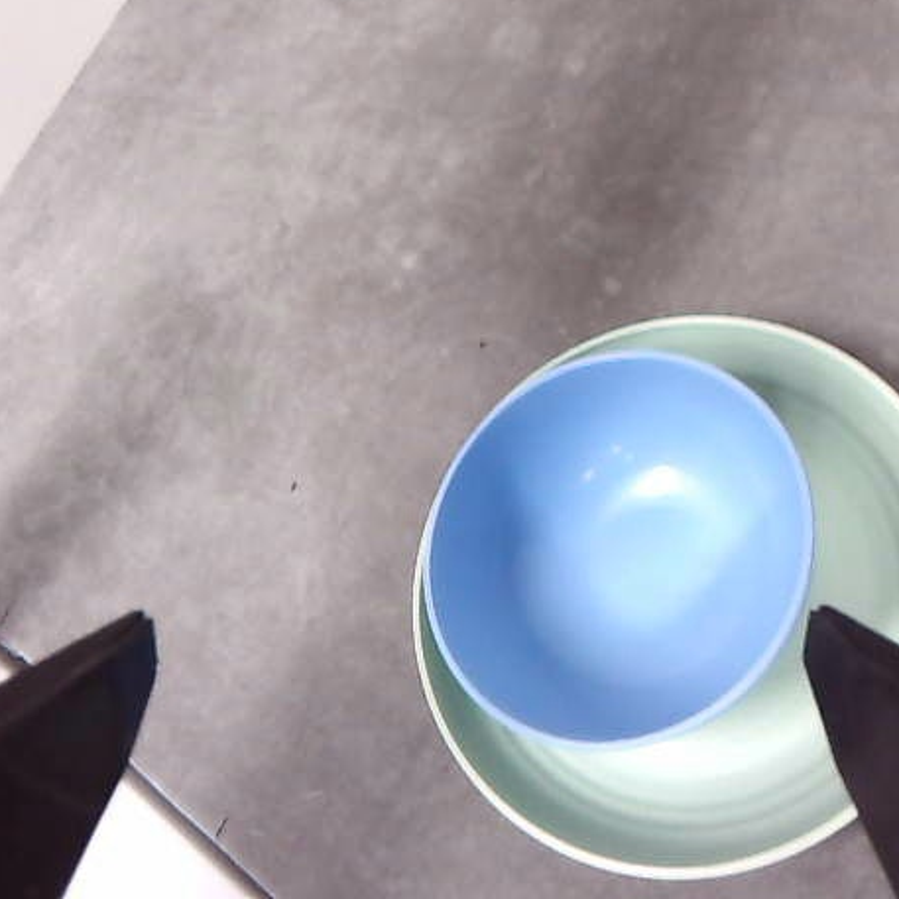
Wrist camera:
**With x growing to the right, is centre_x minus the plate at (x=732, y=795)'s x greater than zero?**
no

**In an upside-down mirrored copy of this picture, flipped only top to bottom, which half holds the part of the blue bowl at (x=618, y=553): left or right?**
right

